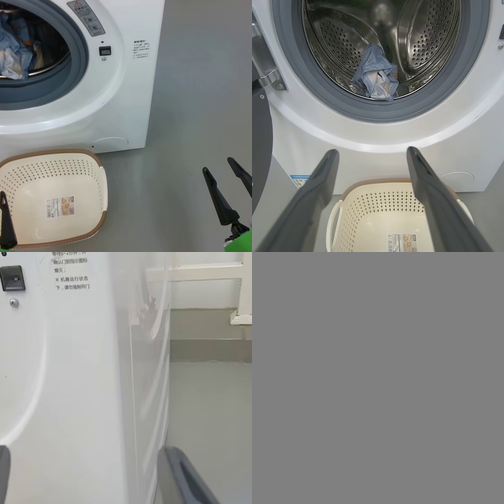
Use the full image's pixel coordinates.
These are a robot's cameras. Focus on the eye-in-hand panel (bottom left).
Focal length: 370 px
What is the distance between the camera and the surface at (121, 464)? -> 14.6 in
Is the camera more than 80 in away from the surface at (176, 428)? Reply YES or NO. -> NO
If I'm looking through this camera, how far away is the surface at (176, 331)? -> 41.7 in
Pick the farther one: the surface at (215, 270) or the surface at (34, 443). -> the surface at (215, 270)
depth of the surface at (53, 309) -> 11.8 in
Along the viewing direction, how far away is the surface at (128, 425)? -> 14.7 in
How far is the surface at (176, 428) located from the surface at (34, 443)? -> 18.8 in
